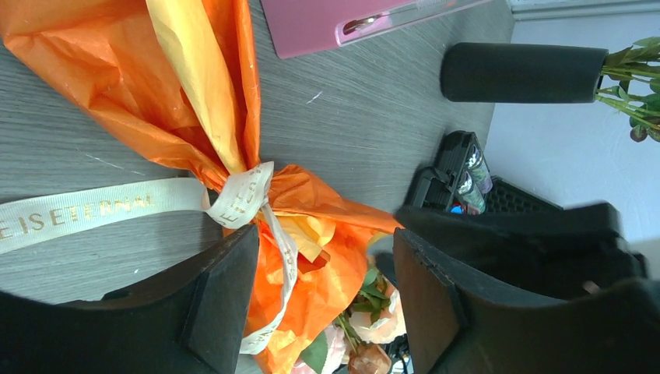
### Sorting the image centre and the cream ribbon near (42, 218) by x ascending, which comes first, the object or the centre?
the object

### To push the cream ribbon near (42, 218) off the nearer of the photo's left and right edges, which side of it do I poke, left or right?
right

